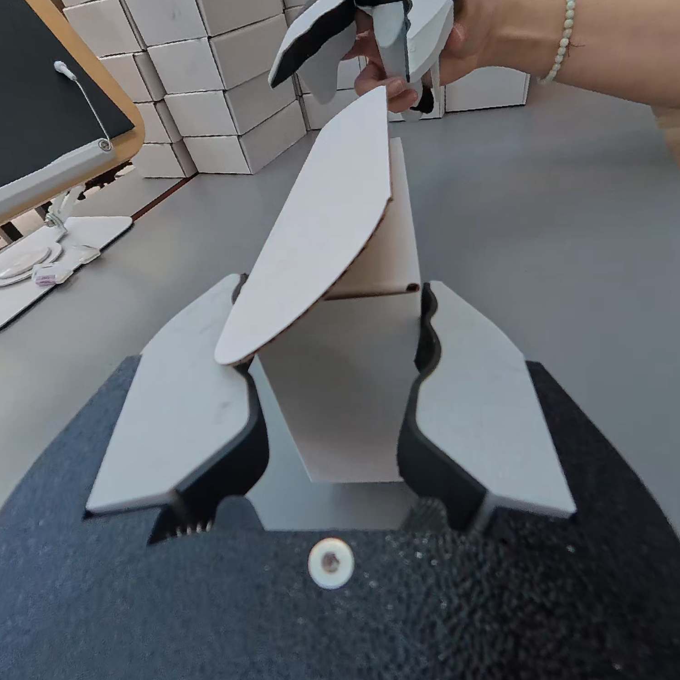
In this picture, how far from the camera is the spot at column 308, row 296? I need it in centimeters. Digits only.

8

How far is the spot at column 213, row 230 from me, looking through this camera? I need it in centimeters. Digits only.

41

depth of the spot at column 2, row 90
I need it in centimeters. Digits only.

31

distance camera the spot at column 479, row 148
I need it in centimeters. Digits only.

43

